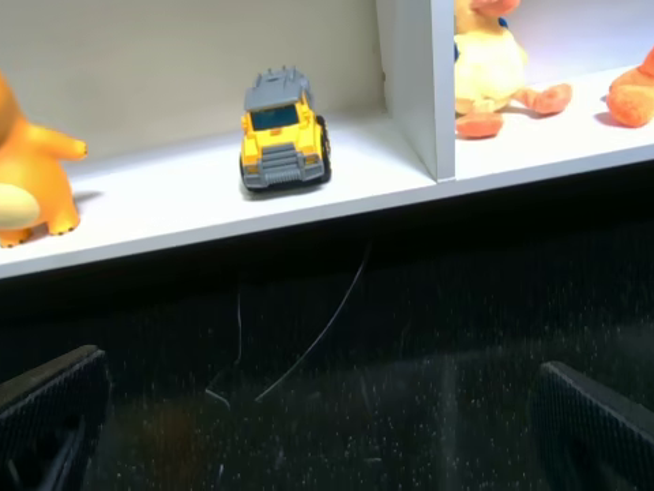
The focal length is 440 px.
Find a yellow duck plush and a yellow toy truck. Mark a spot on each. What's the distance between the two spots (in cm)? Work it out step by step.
Yellow duck plush: at (489, 53), depth ~ 33.2 cm
Yellow toy truck: at (286, 145), depth ~ 29.6 cm
Offset in the image plane ~ 17.2 cm
Depth offset = 33.2 - 29.6 = 3.6 cm
Straight-line distance = sqrt(offset in the image plane**2 + depth offset**2) = sqrt(17.2**2 + 3.6**2) = 17.6 cm
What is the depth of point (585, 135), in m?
0.302
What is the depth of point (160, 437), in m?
0.278
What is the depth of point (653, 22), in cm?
38.8
